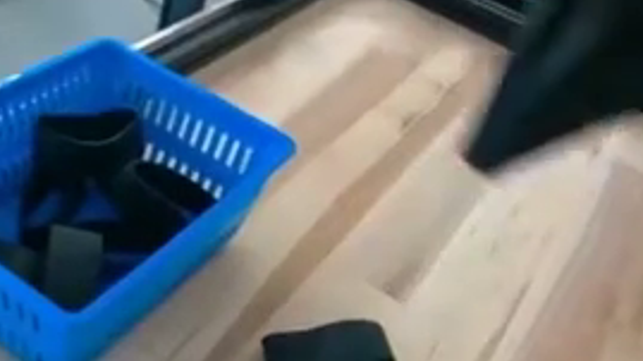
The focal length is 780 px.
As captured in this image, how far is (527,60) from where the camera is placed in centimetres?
24.9

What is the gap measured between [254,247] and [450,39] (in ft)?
1.04

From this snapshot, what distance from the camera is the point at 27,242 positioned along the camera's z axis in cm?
31.9

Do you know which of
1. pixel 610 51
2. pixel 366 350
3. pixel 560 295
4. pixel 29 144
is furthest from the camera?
pixel 560 295

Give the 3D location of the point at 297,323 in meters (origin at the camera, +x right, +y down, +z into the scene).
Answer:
(-0.011, 0.064, 0.341)

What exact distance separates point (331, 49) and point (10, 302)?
35.5 cm

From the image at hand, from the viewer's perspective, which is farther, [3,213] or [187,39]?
[187,39]

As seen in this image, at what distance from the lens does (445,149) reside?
1.638 feet

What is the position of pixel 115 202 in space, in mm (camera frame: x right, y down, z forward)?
(-92, 9, 339)

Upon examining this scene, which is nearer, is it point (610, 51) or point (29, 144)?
point (610, 51)

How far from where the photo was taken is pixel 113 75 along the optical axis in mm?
370

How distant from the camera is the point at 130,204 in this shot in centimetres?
33.4

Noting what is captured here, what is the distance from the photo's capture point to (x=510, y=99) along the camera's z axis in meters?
0.25

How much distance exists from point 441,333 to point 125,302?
164mm

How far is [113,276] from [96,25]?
2104mm

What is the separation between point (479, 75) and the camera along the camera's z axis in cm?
59.5

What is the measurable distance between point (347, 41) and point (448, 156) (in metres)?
0.13

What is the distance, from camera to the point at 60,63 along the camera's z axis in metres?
0.34

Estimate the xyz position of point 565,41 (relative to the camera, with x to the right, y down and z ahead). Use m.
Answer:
(0.068, -0.039, 0.241)

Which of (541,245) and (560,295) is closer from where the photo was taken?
(560,295)

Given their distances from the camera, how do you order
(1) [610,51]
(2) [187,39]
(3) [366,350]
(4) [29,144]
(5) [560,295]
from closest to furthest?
1. (1) [610,51]
2. (3) [366,350]
3. (4) [29,144]
4. (5) [560,295]
5. (2) [187,39]

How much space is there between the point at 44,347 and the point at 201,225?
74 mm

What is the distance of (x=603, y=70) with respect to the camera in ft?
0.80
